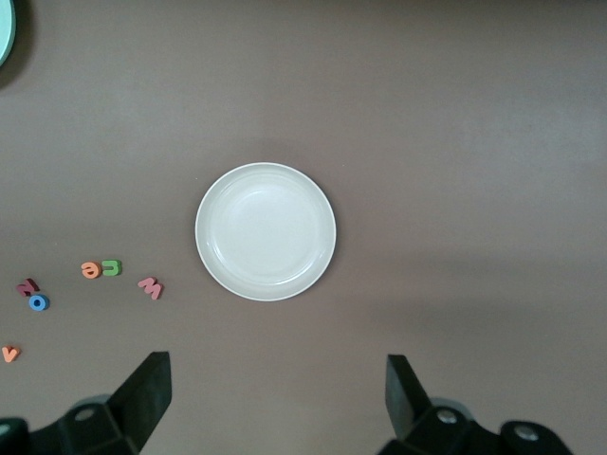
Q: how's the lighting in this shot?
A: soft and a bit dim
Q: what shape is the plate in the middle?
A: the plate in the middle is round.
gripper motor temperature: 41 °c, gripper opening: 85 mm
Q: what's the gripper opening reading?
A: 85 mm
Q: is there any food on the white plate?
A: no, the white plate is empty.
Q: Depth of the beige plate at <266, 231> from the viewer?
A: Measured from the camera, the beige plate at <266, 231> is 534 mm away.
